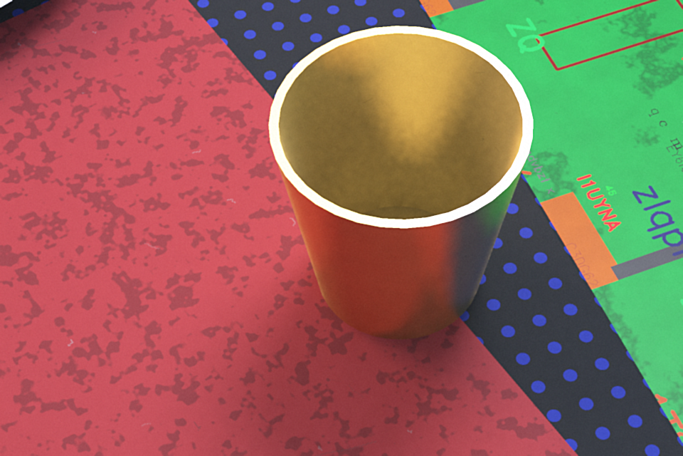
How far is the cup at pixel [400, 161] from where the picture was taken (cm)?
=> The cup at pixel [400, 161] sits about 57.7 cm away.
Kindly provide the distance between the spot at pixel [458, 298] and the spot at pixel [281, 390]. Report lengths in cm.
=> ~7.1 cm
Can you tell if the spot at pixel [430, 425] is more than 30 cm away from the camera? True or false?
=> True
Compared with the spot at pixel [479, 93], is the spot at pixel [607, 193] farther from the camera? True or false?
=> True
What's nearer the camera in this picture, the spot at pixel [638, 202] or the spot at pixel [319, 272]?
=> The spot at pixel [319, 272] is in front.
